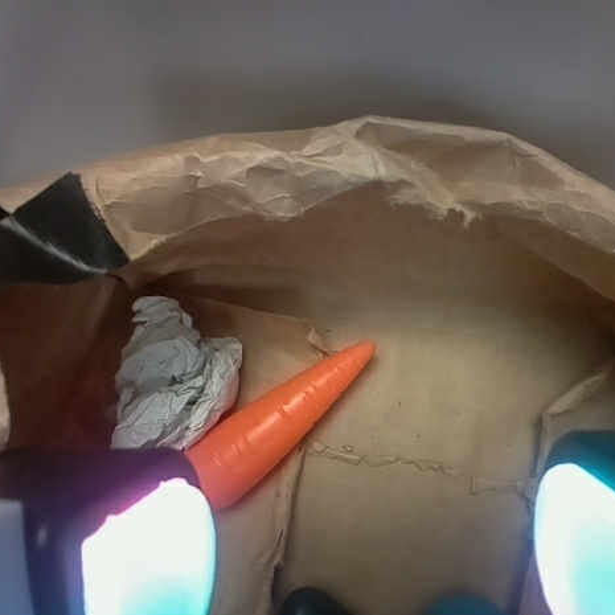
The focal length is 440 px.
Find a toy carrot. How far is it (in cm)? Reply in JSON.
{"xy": [277, 421], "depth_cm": 17.6}
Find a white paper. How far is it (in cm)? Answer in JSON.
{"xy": [169, 377], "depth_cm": 17.5}
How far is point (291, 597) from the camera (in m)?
0.167
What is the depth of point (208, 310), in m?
0.206
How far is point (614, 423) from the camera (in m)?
0.178
